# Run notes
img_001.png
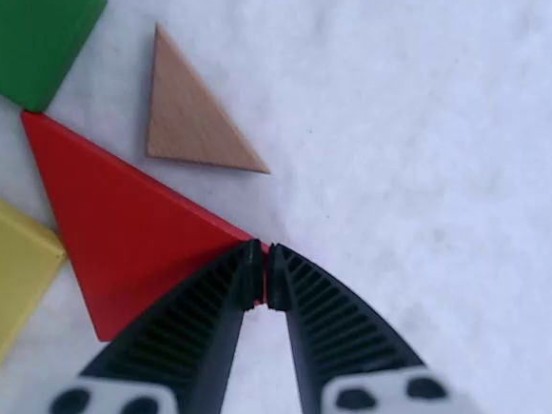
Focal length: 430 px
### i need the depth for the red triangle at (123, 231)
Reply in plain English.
In camera coordinates, the red triangle at (123, 231) has a depth of 12.1 centimetres.

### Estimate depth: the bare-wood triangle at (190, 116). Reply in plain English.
The camera is separated from the bare-wood triangle at (190, 116) by 11.8 centimetres.

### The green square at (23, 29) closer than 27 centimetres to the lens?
Yes.

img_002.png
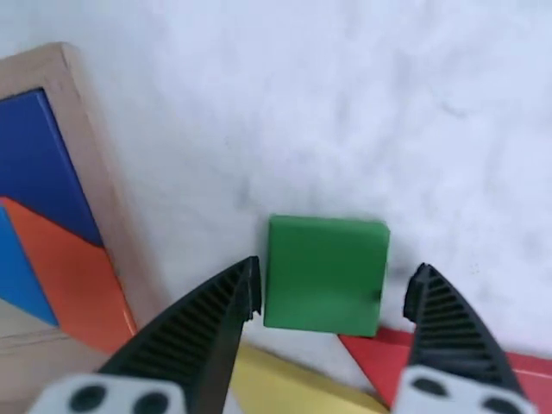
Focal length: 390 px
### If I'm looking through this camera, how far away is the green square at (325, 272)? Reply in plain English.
From where the picture was taken, the green square at (325, 272) is about 11.7 centimetres away.

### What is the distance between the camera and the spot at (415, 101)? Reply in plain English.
Relative to the camera, the spot at (415, 101) sits at a depth of 10.9 centimetres.

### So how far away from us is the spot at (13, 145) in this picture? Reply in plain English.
Along the camera's viewing axis, the spot at (13, 145) is 11.3 centimetres out.

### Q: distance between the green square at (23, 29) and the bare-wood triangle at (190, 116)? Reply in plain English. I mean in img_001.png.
The direct distance between the green square at (23, 29) and the bare-wood triangle at (190, 116) works out to 4.6 centimetres.

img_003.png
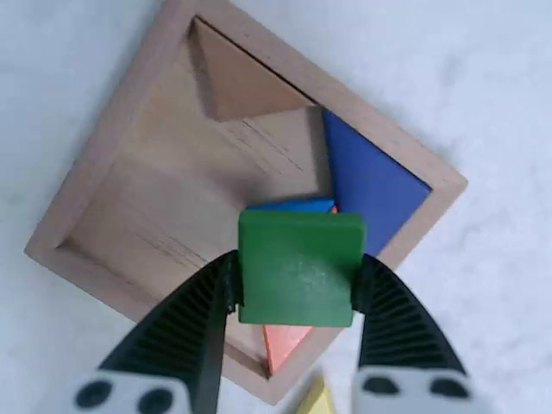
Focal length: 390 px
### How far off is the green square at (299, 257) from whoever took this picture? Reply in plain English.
From where the picture was taken, the green square at (299, 257) is about 11.8 centimetres away.

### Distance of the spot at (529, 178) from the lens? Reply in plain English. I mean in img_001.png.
Looking through the camera, the spot at (529, 178) is about 13.4 centimetres away.

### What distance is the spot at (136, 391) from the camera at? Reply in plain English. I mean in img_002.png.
The camera sees the spot at (136, 391) at a depth of 7.3 centimetres.

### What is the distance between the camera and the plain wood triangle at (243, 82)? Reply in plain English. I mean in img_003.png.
Seen from the camera, the plain wood triangle at (243, 82) lies at a depth of 13.3 centimetres.

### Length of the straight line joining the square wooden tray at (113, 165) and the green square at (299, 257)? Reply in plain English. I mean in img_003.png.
As the crow flies, the square wooden tray at (113, 165) to the green square at (299, 257) is 8.0 centimetres.

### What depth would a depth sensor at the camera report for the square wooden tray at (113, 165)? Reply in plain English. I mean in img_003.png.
Relative to the camera, the square wooden tray at (113, 165) sits at a depth of 14.5 centimetres.

